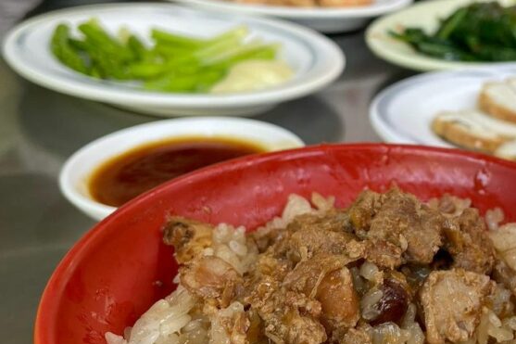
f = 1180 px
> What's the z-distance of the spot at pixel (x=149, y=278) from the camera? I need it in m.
About 0.386 m.
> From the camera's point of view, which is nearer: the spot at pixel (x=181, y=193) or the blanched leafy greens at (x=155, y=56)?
The spot at pixel (x=181, y=193).
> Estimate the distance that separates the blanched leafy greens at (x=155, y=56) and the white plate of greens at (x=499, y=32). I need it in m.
About 0.178 m.
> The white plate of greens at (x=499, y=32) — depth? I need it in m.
About 0.622 m.
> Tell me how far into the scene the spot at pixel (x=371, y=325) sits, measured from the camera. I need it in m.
About 0.370 m.
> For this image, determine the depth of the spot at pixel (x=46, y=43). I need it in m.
About 0.575 m.
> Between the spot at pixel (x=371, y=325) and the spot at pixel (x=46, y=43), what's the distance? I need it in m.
About 0.285 m.
